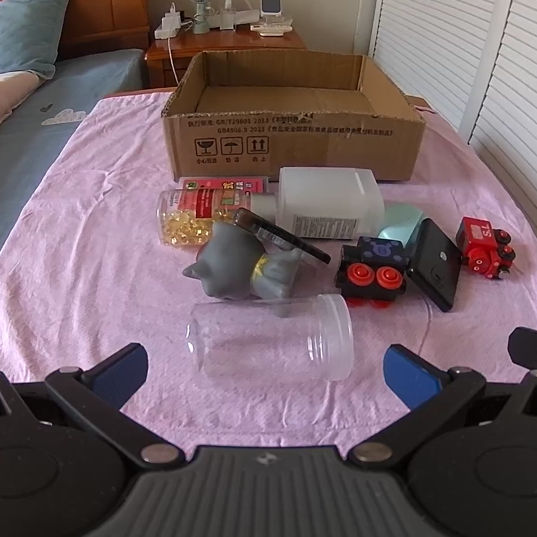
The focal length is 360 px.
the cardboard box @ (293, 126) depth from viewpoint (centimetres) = 30.8
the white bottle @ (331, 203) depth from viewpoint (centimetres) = 27.9
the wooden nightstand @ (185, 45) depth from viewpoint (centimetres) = 90.9
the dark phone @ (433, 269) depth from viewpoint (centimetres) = 25.4
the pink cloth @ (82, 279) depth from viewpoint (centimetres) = 26.9
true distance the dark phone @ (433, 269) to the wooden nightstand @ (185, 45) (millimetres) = 984
